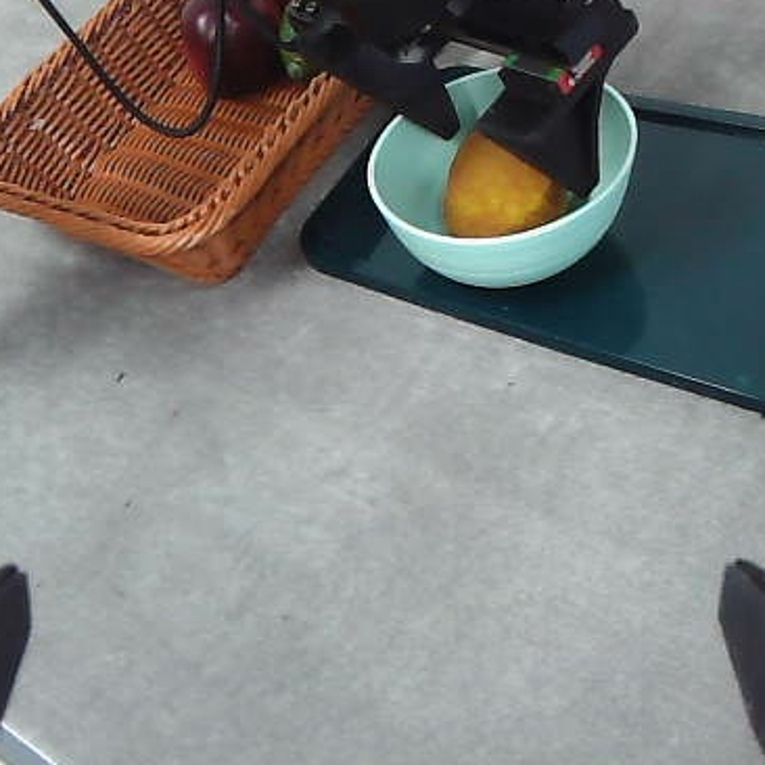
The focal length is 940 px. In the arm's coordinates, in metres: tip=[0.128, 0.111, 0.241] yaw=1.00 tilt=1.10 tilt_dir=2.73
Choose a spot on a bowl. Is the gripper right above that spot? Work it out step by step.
Bowl: at (410, 159)
Spot straight below the gripper: below the picture
Error right in the picture: about -0.031 m
Error up in the picture: about 0.314 m
Picture right, in the arm's axes = (cos(yaw), sin(yaw)) = (cos(1.00), sin(1.00)) = (0.540, 0.841)
Picture up, in the arm's axes = (-sin(yaw), cos(yaw)) = (-0.841, 0.540)
Move = error right * picture right + error up * picture up = -0.031 * (0.540, 0.841) + 0.314 * (-0.841, 0.540) = (-0.281, 0.143) m
Target = tip + move = (0.128, 0.111) + (-0.281, 0.143) = (-0.153, 0.254) m
Length of the move = sqrt((-0.281)^2 + 0.143^2) = 0.315 m
Lined up (within 0.02 m)? 0.315 >= 0.02, so no
